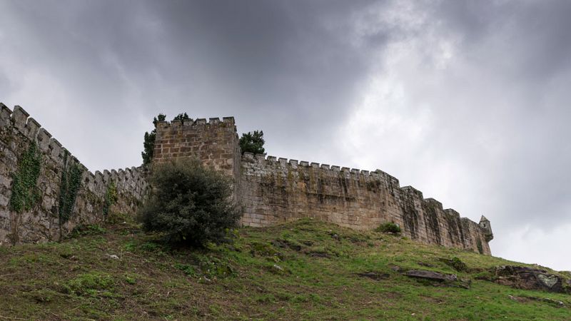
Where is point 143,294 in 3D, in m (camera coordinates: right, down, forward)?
(-3.20, 3.02, 11.07)

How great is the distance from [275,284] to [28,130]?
8767 millimetres

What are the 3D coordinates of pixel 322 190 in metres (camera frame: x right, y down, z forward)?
(2.29, 1.81, 29.95)

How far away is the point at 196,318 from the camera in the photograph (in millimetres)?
10609

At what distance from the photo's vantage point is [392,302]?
48.3ft

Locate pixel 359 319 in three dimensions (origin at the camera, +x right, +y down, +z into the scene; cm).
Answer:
(190, 408, 1260)

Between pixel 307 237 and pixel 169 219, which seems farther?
pixel 307 237

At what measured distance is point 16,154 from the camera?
13992mm

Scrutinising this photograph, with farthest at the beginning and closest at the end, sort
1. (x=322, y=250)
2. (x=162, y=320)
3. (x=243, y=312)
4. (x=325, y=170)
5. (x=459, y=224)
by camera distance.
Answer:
(x=459, y=224)
(x=325, y=170)
(x=322, y=250)
(x=243, y=312)
(x=162, y=320)

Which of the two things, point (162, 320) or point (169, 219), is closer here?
point (162, 320)

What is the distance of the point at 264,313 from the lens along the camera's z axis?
12.2m

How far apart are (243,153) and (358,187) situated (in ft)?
25.4

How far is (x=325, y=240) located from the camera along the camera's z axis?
2328 cm

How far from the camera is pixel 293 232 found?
2428 centimetres

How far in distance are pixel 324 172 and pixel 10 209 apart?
2001 centimetres

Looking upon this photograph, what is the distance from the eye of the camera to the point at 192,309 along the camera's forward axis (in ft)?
35.8

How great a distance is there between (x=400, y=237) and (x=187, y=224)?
17347 millimetres

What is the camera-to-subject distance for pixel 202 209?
1527 centimetres

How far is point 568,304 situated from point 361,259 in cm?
743

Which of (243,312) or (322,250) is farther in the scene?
(322,250)

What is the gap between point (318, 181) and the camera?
30.2 meters

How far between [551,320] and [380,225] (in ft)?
52.2

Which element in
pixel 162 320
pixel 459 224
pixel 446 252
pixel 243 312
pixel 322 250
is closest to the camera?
pixel 162 320
